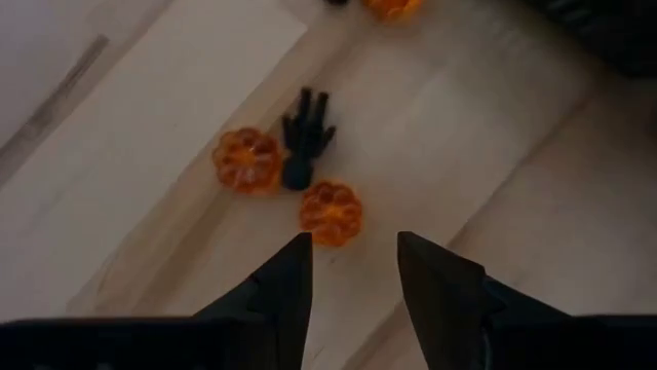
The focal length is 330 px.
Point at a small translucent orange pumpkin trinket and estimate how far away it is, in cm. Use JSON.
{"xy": [332, 207], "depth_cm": 11.8}
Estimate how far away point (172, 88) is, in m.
0.120
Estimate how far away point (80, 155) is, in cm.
12.0
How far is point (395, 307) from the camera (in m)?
0.128
